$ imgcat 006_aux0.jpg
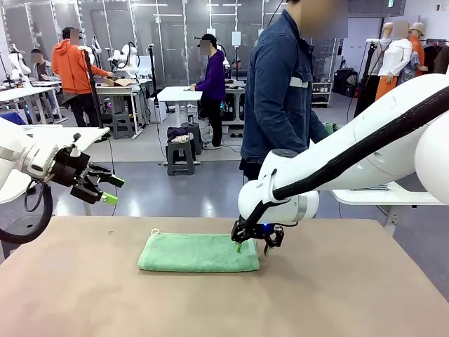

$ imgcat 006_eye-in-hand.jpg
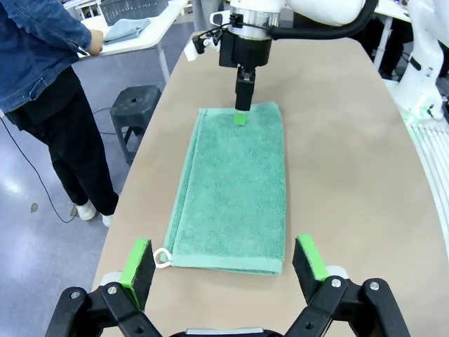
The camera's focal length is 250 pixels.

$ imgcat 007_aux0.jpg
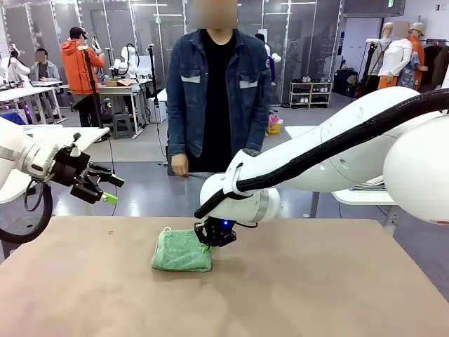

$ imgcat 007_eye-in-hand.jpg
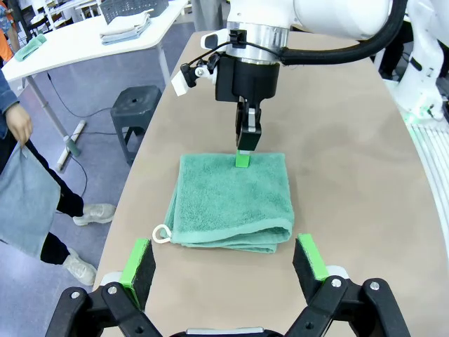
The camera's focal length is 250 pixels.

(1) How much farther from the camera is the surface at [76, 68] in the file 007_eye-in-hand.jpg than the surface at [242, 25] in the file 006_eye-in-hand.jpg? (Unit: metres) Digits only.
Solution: 2.287
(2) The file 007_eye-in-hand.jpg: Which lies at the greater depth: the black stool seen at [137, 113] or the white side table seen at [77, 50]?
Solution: black stool
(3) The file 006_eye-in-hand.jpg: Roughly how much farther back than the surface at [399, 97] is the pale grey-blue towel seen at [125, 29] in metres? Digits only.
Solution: 0.132
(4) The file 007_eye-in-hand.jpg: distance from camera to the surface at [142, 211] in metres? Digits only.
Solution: 0.416
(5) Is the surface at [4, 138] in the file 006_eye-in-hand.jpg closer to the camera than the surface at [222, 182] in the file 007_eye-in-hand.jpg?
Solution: no
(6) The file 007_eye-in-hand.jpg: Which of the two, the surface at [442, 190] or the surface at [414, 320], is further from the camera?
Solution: surface at [442, 190]
